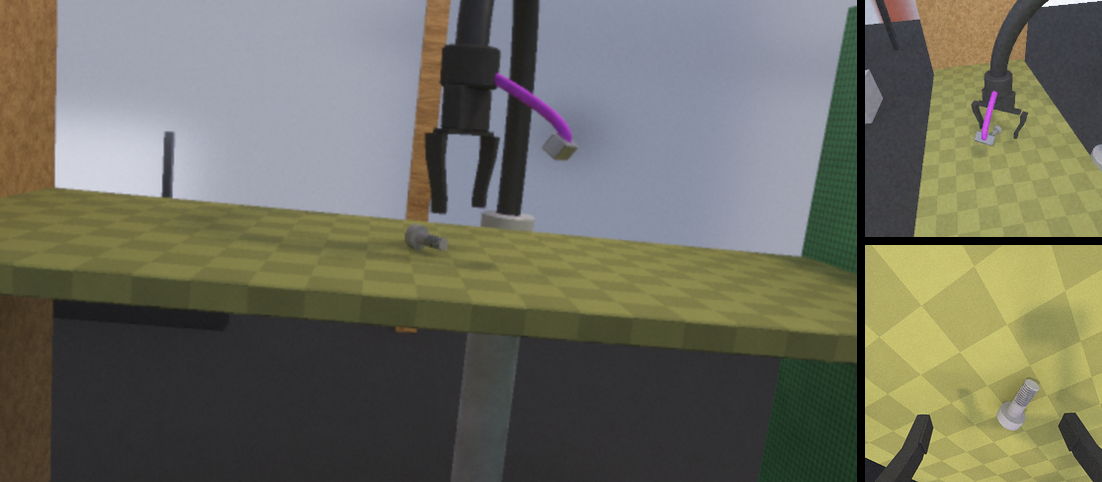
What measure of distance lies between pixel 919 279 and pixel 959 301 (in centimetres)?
3.3

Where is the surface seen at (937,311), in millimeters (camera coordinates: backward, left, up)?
(-131, 38, 43)

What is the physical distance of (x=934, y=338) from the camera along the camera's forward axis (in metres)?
0.145

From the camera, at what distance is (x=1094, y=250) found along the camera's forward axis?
109 mm

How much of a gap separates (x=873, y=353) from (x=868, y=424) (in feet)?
0.391

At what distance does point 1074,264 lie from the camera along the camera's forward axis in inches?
4.49

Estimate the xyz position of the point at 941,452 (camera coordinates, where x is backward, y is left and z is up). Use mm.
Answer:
(-256, 67, -143)

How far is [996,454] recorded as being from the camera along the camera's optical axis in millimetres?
262

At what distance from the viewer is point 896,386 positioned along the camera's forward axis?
0.176 metres

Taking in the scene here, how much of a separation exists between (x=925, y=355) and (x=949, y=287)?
0.067 meters

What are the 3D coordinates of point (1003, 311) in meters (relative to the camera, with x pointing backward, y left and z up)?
(-0.132, -0.017, 0.043)

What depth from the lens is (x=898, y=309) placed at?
5.12 inches

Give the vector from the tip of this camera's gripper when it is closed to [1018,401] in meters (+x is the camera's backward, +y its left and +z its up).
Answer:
(-0.038, -0.026, 0.006)

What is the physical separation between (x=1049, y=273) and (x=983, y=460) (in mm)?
284

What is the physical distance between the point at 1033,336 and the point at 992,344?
0.127 ft

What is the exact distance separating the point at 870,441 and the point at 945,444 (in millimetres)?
109

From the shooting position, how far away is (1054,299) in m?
0.127

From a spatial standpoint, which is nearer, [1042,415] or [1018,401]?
[1018,401]

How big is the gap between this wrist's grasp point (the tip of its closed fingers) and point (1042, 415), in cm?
10.9

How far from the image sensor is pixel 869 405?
0.193m

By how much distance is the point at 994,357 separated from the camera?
157 millimetres
